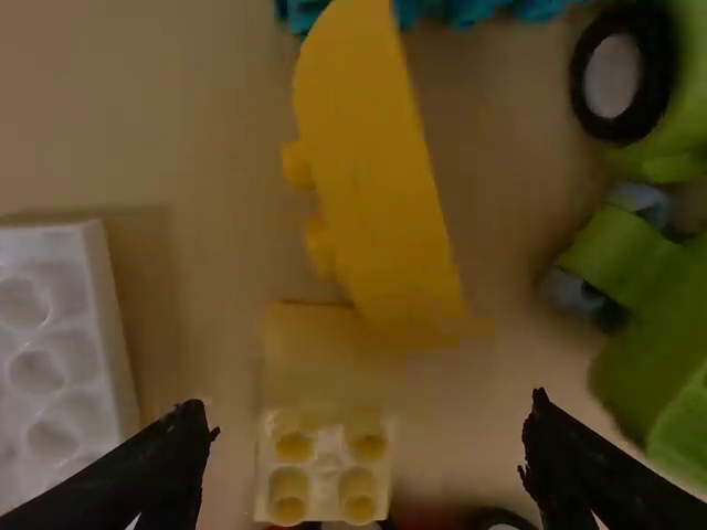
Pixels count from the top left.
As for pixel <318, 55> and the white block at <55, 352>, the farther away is the white block at <55, 352>.
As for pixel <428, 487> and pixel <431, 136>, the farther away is pixel <428, 487>.
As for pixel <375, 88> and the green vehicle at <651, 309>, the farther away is the green vehicle at <651, 309>.
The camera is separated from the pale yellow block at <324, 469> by 109 millimeters.
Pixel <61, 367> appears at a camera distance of 101 millimeters.
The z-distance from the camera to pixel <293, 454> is 108 millimeters.
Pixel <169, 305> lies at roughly 109 millimeters from the camera.
